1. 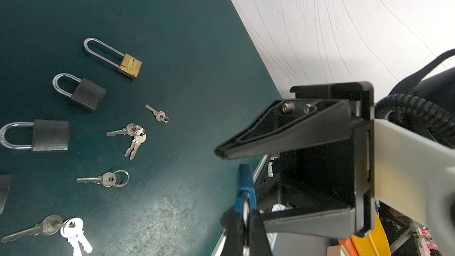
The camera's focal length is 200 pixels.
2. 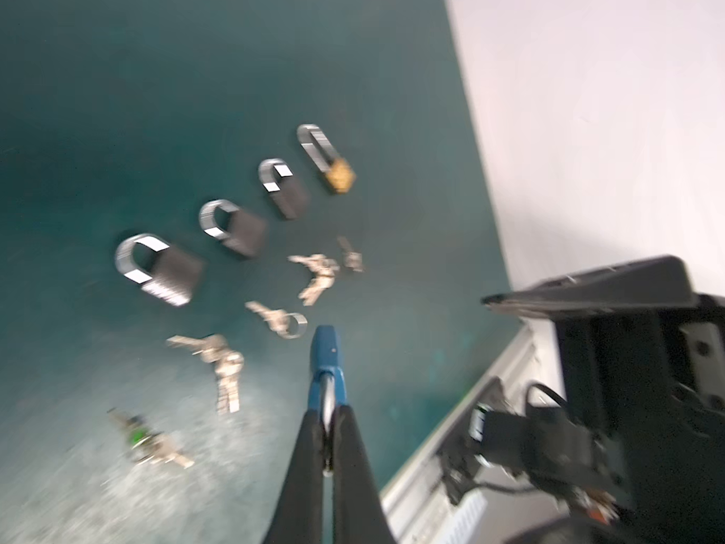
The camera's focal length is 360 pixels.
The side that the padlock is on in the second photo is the left.
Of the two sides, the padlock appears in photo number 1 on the left.
